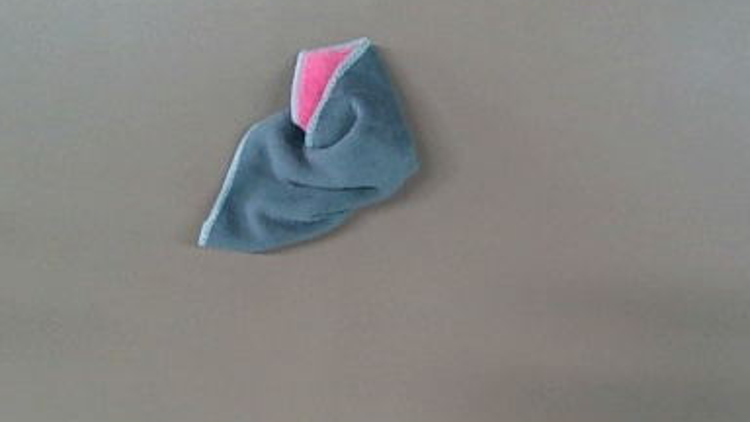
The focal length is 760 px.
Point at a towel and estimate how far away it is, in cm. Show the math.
Location: (336, 153)
Edges: (226, 178), (401, 106)
Span in pixels = √((401 - 226)² + (178 - 106)²) = 189 px
Actual span ≈ 14.5 cm
Depth = focal length · actual span / span in pixels = 760 · 14.5 / 189 = 58.3 cm
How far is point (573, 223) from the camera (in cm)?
59.2
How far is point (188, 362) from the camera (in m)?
0.621
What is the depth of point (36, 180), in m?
0.590
